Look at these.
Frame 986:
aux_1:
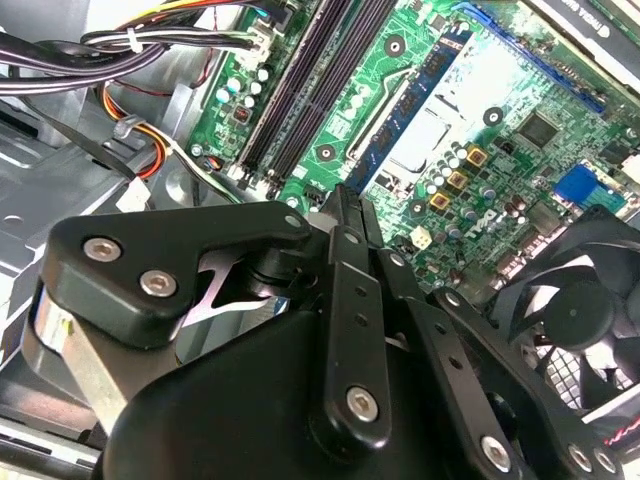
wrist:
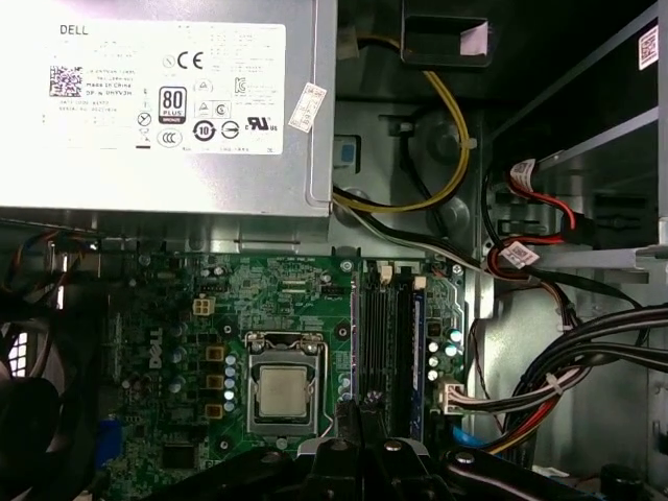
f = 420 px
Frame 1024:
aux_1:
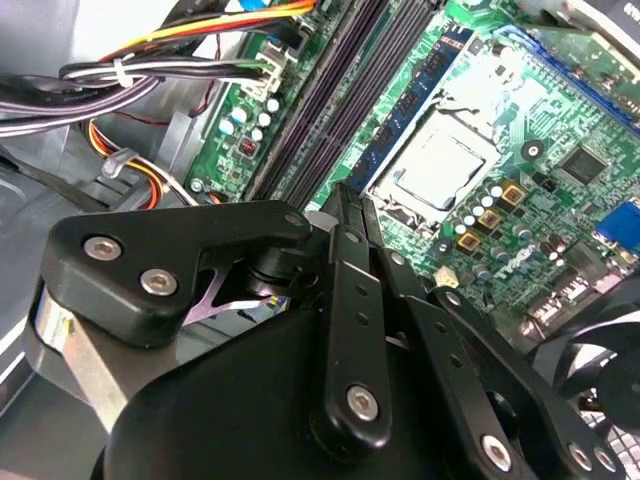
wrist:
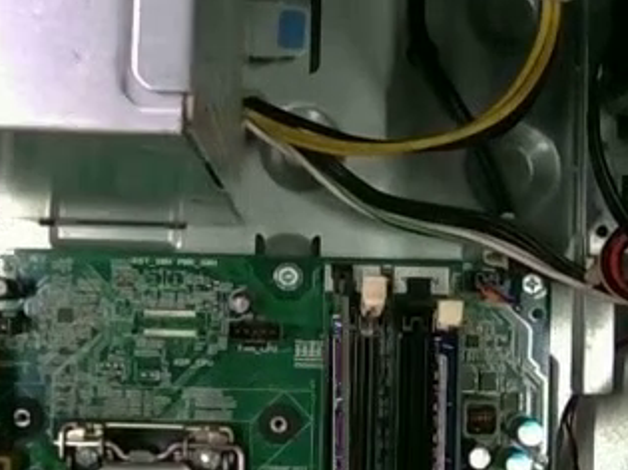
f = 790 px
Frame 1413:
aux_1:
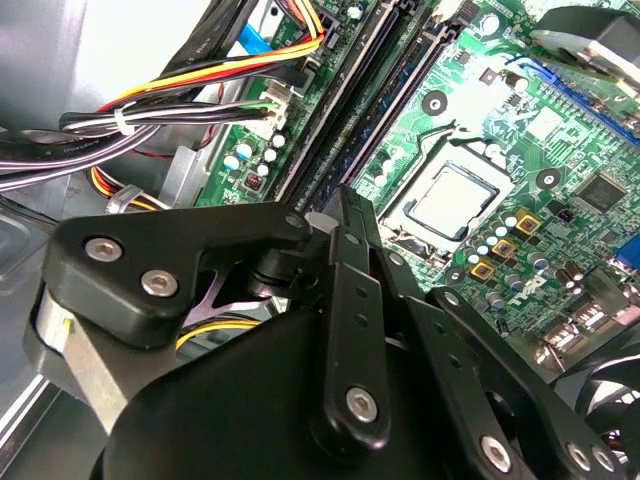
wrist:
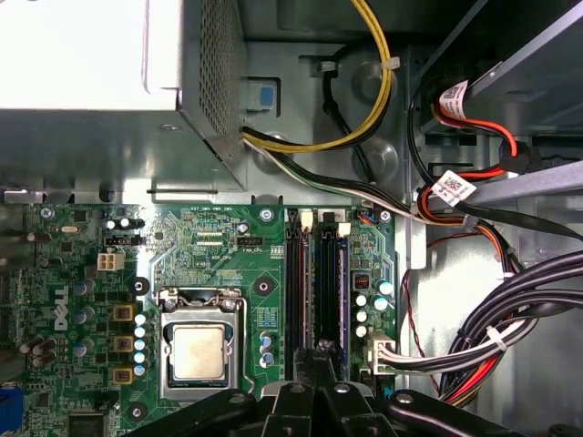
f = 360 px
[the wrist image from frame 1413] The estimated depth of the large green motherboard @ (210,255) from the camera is 0.221 m.
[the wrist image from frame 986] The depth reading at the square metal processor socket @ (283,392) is 0.265 m.
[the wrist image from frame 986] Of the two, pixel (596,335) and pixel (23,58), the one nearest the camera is pixel (23,58).
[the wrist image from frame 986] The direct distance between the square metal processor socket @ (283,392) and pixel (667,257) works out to 0.212 m.
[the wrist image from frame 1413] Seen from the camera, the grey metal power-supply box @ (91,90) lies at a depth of 0.080 m.
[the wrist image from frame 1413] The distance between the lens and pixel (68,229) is 0.216 m.
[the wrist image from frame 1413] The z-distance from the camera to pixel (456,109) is 0.169 m.
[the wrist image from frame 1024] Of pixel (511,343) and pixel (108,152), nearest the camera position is pixel (108,152).
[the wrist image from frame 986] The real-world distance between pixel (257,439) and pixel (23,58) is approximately 0.229 m.
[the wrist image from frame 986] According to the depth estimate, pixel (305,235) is 0.218 m from the camera.
